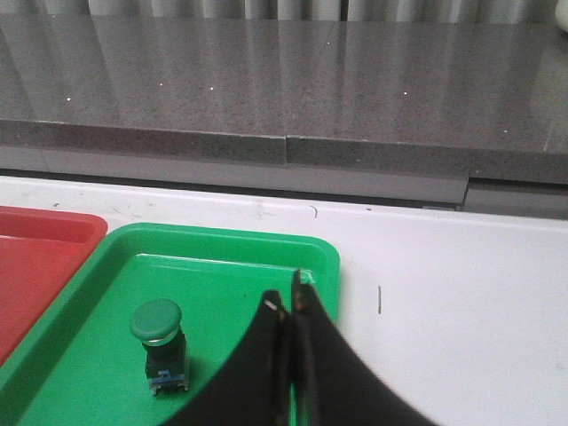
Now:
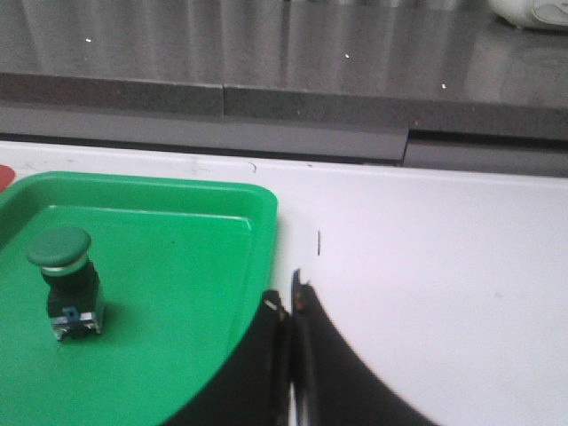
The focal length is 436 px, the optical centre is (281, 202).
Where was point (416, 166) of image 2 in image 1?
[476, 208]
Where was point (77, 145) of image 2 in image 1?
[154, 187]
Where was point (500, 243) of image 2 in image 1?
[562, 301]
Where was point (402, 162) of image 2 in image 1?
[462, 206]
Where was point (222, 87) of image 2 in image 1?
[285, 138]
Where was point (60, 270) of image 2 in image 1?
[157, 341]
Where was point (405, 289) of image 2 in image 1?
[465, 352]
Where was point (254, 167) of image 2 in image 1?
[315, 211]
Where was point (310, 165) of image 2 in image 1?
[369, 209]
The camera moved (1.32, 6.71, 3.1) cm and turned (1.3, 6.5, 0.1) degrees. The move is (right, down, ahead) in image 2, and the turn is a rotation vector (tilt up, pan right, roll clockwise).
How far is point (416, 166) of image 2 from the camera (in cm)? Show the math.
Match in image 1: (476, 208)
Lens distortion: small
Corrected for the turn = (476, 208) rotated by (-1.3, -6.5, -0.1) degrees = (419, 217)
Shift in y = 217 - 166 = 51 px
Pixels from centre = 217 - 202 = 15 px
Depth = (focal length × move down - pixels from centre × move ahead) / shift = (436 × 6.71 - 15 × 3.1) / 51 = (2925.56 - 46.5) / 51 = 2879.06 / 51 = 56.5 cm
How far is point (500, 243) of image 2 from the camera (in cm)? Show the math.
Match in image 1: (562, 301)
Lens distortion: small
Corrected for the turn = (562, 301) rotated by (-1.3, -6.5, -0.1) degrees = (498, 304)
Shift in y = 304 - 243 = 61 px
Pixels from centre = 304 - 202 = 102 px
Depth = (focal length × move down - pixels from centre × move ahead) / shift = (436 × 6.71 - 102 × 3.1) / 61 = (2925.56 - 316.2) / 61 = 2609.36 / 61 = 42.8 cm
